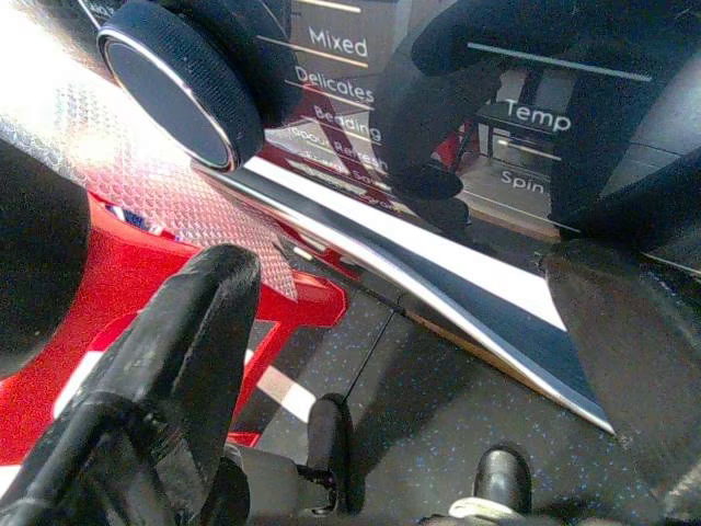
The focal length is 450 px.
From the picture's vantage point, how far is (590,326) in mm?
87

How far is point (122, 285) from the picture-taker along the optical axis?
397 millimetres

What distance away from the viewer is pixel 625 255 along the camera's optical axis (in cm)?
8.2

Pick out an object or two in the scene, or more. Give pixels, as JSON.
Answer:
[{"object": "control panel", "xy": [437, 111]}]

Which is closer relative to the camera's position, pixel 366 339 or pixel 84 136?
pixel 84 136

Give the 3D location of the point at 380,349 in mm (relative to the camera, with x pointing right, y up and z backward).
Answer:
(47, -144, -699)

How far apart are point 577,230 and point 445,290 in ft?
0.316

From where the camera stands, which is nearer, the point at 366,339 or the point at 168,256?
the point at 168,256

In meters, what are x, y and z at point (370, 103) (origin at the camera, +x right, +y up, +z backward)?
(0.004, 0.034, -0.099)

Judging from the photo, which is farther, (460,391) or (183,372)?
(460,391)

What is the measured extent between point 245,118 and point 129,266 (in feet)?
1.069

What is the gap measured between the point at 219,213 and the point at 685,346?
0.349m

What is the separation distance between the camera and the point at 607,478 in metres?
0.547

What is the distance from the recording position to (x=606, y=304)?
0.267 feet

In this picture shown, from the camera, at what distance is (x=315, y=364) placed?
2.429 feet

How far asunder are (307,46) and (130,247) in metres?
0.356

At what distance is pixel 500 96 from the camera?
0.258 ft

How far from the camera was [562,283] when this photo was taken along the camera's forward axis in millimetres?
96
